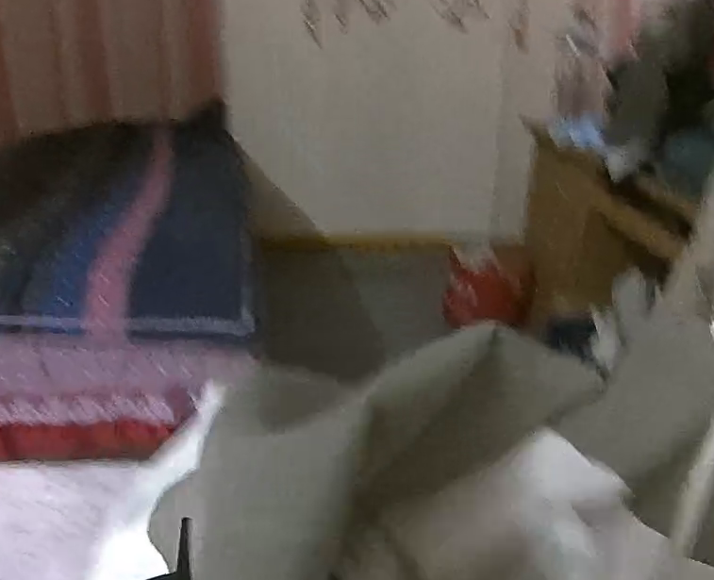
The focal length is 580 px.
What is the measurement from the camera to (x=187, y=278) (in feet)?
3.660

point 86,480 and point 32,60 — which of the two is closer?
point 86,480

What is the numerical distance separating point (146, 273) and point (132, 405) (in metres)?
0.286

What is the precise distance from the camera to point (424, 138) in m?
2.496

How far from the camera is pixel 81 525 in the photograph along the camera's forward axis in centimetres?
29.8

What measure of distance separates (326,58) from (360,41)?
0.527 ft

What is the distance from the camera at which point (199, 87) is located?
108.35 inches

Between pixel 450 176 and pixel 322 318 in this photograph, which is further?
pixel 450 176

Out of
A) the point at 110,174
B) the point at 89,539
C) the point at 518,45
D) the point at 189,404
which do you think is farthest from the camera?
the point at 518,45

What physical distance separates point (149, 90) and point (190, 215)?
165.7cm

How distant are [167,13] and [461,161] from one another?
155.3cm

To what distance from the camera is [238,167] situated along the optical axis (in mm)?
1896

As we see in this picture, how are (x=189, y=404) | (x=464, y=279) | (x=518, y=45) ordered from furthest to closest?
1. (x=518, y=45)
2. (x=464, y=279)
3. (x=189, y=404)

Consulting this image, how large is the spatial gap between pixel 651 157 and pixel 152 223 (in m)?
1.331

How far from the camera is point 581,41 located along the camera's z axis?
1.896 m

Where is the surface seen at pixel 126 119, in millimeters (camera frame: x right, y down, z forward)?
(-1113, -908, 2733)

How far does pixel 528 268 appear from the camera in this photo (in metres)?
2.081

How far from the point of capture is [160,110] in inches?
108.78

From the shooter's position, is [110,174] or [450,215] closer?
[110,174]

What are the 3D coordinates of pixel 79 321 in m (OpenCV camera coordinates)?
(-0.530, 0.050, 1.034)

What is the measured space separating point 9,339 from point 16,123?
2.126 metres

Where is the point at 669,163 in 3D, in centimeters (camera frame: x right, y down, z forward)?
(84.0, -35.8, 136.3)

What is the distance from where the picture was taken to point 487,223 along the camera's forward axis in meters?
2.718
